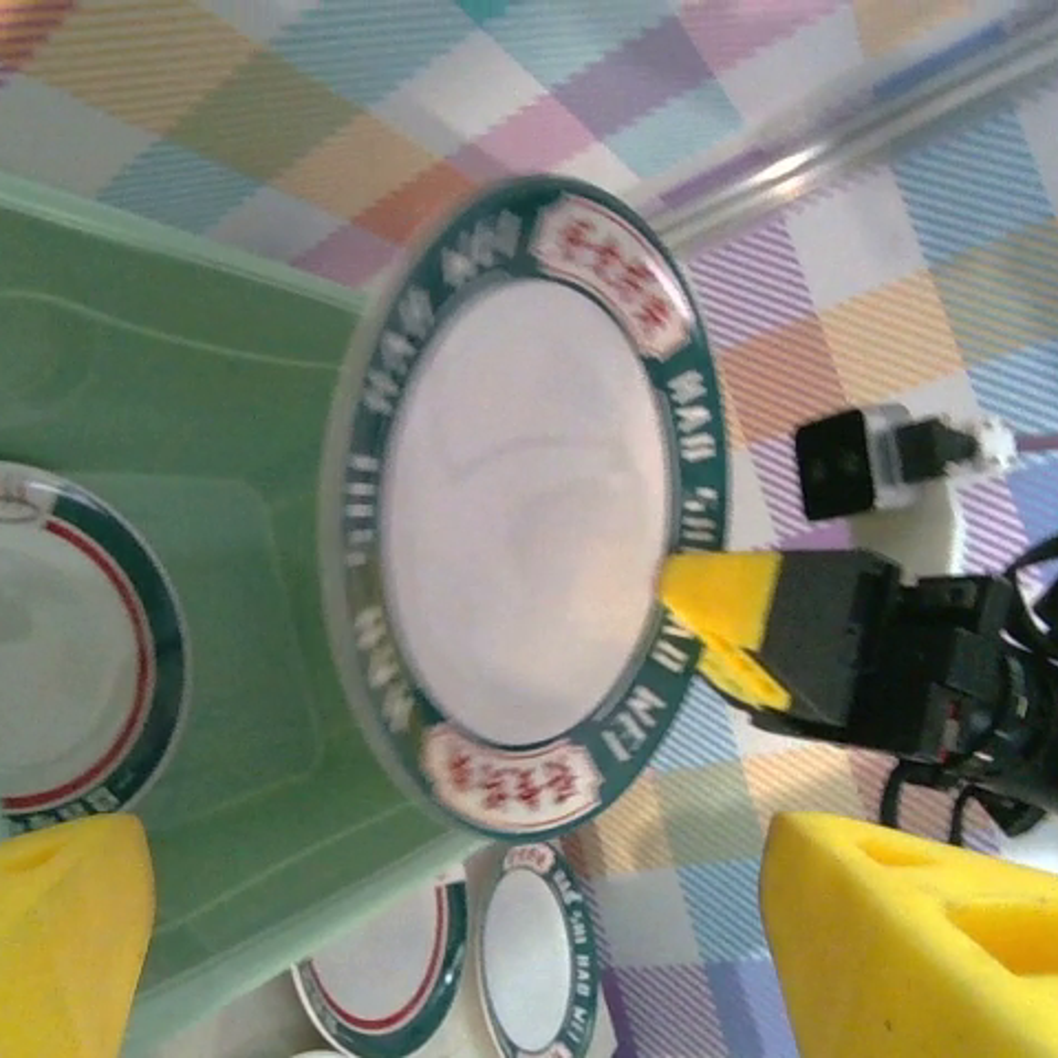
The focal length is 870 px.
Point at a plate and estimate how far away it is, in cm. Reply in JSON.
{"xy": [527, 446], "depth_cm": 25.1}
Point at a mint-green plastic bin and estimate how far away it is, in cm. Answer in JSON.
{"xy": [23, 320], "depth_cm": 31.9}
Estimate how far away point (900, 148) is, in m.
0.694
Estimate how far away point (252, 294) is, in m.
0.360
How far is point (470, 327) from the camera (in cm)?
22.0
